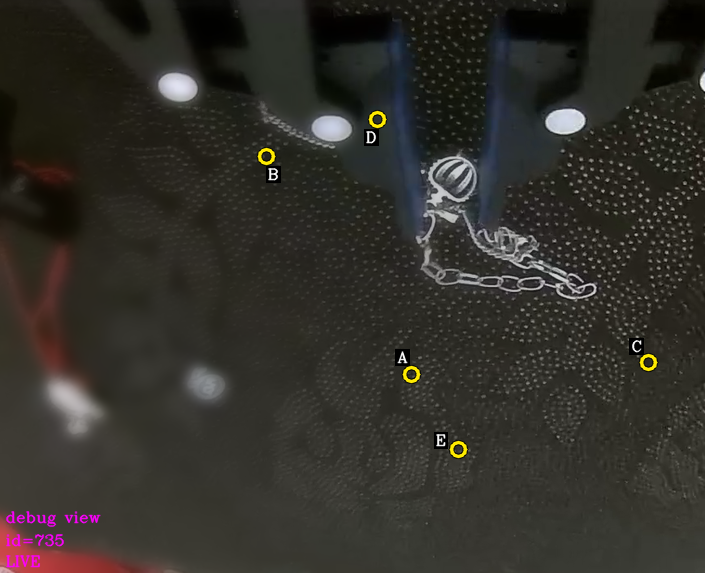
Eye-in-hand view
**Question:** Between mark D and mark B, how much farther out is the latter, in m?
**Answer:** 0.072

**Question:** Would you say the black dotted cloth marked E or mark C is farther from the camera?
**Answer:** black dotted cloth marked E

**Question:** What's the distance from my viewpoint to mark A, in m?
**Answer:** 0.181

